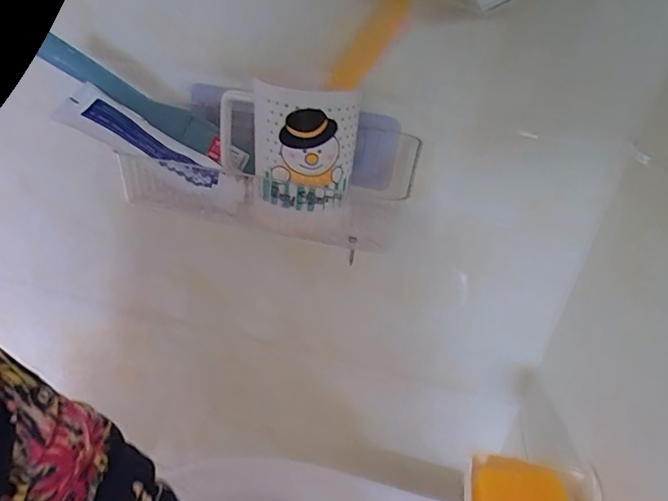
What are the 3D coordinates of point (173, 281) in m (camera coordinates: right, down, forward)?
(-0.194, 0.037, 0.557)

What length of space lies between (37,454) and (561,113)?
1.378ft

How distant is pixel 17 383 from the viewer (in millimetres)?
269

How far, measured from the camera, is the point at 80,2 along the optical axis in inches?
16.87

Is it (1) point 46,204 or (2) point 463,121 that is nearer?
(2) point 463,121

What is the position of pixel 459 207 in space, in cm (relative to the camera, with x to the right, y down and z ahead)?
(11.9, -4.1, 43.8)

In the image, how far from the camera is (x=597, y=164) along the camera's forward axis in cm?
38.7

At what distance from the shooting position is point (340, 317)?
515mm

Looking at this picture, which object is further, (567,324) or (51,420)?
(567,324)

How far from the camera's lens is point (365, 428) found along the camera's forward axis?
1.890ft

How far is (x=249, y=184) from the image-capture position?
359 mm

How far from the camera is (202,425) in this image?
61.5 cm

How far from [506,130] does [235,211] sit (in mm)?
240

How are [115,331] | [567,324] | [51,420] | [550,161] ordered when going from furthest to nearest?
[115,331], [567,324], [550,161], [51,420]

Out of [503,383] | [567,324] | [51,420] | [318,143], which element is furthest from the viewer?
[503,383]

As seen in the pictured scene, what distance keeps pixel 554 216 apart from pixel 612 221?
4.5 cm

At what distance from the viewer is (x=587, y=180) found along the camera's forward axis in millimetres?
399

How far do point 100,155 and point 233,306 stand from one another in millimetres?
218

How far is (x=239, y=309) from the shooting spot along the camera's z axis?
550mm

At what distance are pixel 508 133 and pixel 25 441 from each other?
412 mm

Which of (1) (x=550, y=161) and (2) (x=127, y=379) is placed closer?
(1) (x=550, y=161)

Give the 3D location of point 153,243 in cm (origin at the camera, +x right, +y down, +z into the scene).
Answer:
(-20.6, -0.8, 52.9)

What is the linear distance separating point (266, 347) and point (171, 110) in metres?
0.294
